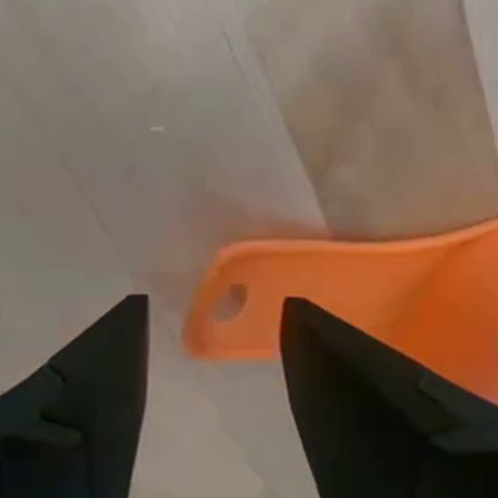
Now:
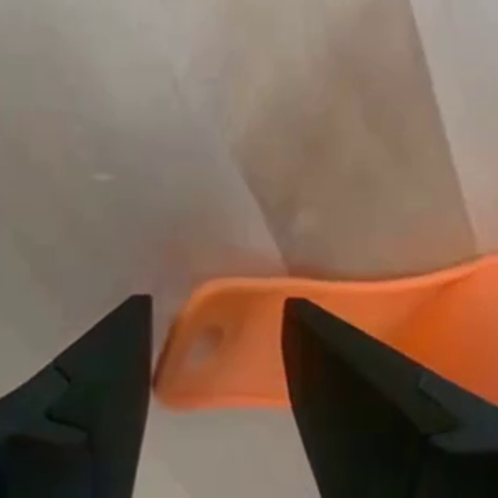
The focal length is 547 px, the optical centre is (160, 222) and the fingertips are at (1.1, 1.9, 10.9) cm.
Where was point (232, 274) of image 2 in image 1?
[261, 236]
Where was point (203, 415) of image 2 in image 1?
[228, 364]
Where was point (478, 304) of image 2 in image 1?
[494, 266]
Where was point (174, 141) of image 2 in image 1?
[223, 98]
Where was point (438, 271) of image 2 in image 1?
[462, 230]
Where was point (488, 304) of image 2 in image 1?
out of view
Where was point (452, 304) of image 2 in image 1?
[469, 266]
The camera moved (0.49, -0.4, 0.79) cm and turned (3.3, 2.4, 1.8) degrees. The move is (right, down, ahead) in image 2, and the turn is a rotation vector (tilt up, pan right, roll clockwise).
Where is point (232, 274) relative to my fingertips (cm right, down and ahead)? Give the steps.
Match in image 1: (261, 236)
Lens distortion: small
With the camera's turn undone = (261, 236) rotated by (-3.3, -2.4, -1.8) degrees = (239, 265)
Shift in y = 265 − 274 = -9 px, too small to triangulate
Depth by eye ≈ 11.7 cm
Right of the camera = (x − centre x) × depth / focal length = (232 − 160) × 11.7 / 547 = 1.5 cm
Down from the camera = (y − centre y) × depth / focal length = (274 − 222) × 11.7 / 547 = 1.1 cm
From the fingertips = (right, down, depth) − fingertips = (1.5, 1.1, 11.7) − (1.1, 1.9, 10.9) = (0.4, -0.8, 0.8) cm
Would closing now pinch that exact spot? maybe
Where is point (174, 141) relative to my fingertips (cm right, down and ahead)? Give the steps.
Match in image 1: (223, 98)
Lens distortion: small
With the camera's turn undone = (223, 98) rotated by (-3.3, -2.4, -1.8) degrees = (196, 130)
Shift in x = 196 − 174 = 22 px
Pixels from centre = 196 − 160 = 36 px
Depth = (focal length × move right − pixels from centre × move ahead) / shift = (547 × 0.49 − 36 × 0.79) / 22 = (268.03 − 28.44) / 22 = 239.59 / 22 = 10.9 cm
Right of the camera = (x − centre x) × depth / focal length = (174 − 160) × 10.9 / 547 = 0.3 cm
Down from the camera = (y − centre y) × depth / focal length = (141 − 222) × 10.9 / 547 = -1.6 cm
From the fingertips = (right, down, depth) − fingertips = (0.3, -1.6, 10.9) − (1.1, 1.9, 10.9) = (-0.8, -3.5, 0.0) cm
Would closing now pinch that exact spot? no
